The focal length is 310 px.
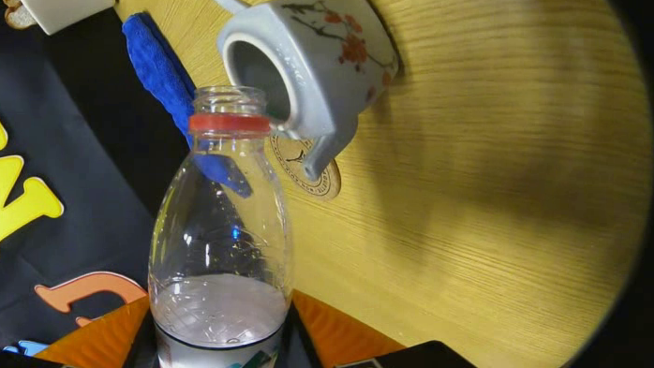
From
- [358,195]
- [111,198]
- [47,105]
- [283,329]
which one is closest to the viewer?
[283,329]

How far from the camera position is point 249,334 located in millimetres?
90

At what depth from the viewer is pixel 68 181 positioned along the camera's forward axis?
1.458 feet

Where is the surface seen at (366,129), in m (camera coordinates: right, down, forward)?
(0.028, -0.041, 0.200)

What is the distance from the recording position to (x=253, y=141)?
0.098 meters

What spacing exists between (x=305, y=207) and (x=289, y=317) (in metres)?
0.256

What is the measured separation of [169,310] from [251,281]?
3.2 centimetres

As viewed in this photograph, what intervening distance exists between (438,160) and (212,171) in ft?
0.432

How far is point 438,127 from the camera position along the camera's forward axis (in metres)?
0.155

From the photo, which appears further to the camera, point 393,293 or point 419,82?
point 393,293

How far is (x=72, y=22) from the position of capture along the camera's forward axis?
0.941 feet

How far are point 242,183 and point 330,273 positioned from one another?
1.335 feet

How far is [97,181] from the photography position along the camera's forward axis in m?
0.483

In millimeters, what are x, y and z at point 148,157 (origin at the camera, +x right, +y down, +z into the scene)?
(-366, -62, 538)

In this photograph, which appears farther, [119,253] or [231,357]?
[119,253]

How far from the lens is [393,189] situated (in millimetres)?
222

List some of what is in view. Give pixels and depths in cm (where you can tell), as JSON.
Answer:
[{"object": "round coaster", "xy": [328, 187], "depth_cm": 29.3}, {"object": "grey teapot", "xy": [314, 63], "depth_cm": 9.5}, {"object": "clear water bottle", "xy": [220, 242]}, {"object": "cloth", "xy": [159, 63], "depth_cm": 32.6}]

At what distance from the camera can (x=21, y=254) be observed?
398 millimetres
